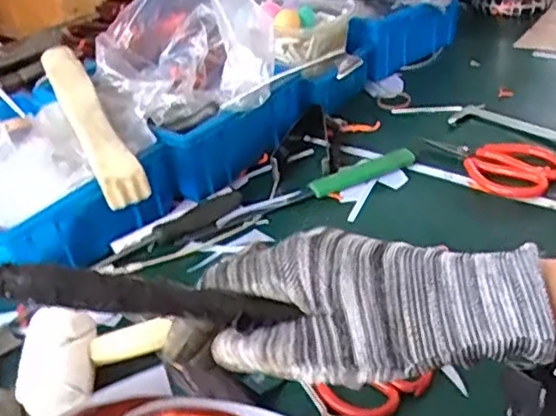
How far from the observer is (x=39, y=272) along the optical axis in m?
0.248

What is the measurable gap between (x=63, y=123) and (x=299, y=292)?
505mm

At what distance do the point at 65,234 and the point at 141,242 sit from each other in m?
0.074

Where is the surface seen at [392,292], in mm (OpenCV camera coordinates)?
(45, 33, 265)

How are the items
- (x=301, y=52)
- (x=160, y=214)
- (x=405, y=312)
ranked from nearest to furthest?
(x=405, y=312) → (x=160, y=214) → (x=301, y=52)

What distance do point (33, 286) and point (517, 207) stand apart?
20.55 inches

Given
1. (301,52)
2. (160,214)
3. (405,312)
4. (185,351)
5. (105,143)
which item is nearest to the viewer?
(405,312)

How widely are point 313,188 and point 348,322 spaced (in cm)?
46.1

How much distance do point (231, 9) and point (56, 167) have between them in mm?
267

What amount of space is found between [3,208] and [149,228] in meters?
0.137

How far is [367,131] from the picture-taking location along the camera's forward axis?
2.685 feet

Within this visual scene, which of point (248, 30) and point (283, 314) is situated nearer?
point (283, 314)

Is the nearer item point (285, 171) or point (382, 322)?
point (382, 322)

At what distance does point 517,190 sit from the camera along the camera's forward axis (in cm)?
67.5

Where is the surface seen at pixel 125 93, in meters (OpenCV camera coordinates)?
(-0.164, -0.124, 0.752)

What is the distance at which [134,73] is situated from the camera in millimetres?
791

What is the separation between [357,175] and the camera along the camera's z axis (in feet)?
2.442

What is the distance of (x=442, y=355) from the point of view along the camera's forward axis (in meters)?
0.260

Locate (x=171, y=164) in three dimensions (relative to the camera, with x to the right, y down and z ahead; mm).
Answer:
(-111, -45, 720)

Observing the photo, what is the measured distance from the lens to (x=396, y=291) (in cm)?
26.4

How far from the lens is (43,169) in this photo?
0.700m

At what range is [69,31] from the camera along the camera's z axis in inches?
47.77

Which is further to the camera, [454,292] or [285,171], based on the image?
[285,171]
